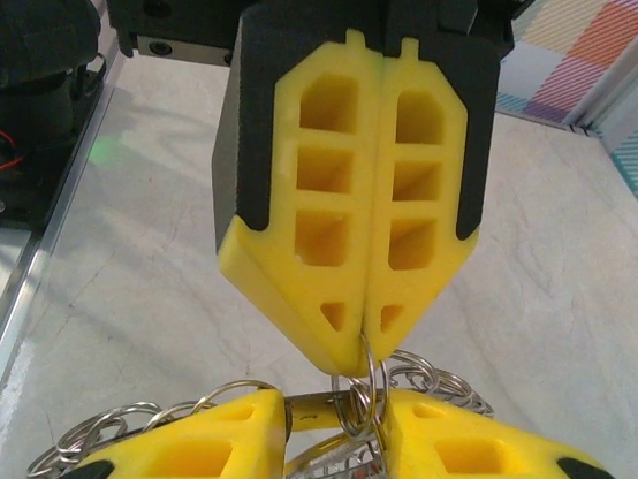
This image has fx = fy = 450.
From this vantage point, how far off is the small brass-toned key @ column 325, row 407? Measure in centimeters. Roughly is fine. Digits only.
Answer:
10
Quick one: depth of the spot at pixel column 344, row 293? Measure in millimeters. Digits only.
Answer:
85
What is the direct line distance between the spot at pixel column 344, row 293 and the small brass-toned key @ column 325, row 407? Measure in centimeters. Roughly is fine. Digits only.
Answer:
3
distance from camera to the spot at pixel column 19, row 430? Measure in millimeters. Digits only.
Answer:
266
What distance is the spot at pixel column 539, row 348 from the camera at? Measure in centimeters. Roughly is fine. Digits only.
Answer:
42
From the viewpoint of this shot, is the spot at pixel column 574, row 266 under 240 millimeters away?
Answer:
no
